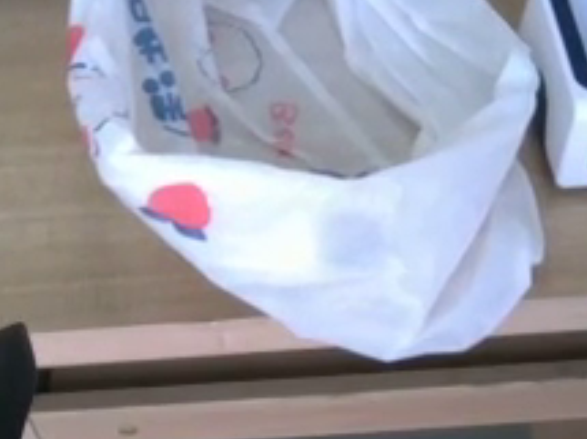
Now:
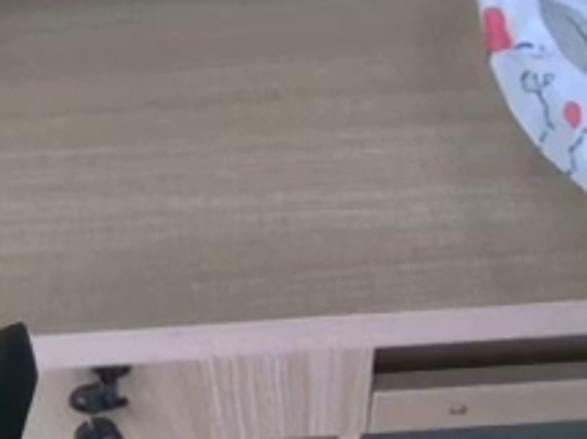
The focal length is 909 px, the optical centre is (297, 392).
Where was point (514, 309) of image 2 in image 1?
[107, 332]
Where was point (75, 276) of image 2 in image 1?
out of view
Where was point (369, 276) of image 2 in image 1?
out of view
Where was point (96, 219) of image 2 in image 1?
out of view
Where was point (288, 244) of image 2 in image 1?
out of view
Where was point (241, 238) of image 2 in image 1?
out of view
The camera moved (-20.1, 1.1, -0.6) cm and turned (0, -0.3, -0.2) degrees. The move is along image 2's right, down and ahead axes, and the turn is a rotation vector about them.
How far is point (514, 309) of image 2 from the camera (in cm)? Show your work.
Match in image 1: (107, 332)
Lens distortion: small
Corrected for the turn = (107, 332) rotated by (0, 0.3, 0.2) degrees = (112, 331)
Disparity in x = 112 − 514 = -402 px
Pixels from centre = 112 − 297 = -185 px
Depth = (focal length × move right − pixels from centre × move ahead) / disparity = (909 × (-20.1) − (-185) × (-0.6)) / (-402) = (-18270.9 − 111) / (-402) = -18381.9 / (-402) = 45.7 cm
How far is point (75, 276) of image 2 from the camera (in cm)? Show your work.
Match in image 1: out of view, so can't triangulate
Depth by eye ≈ 46.4 cm
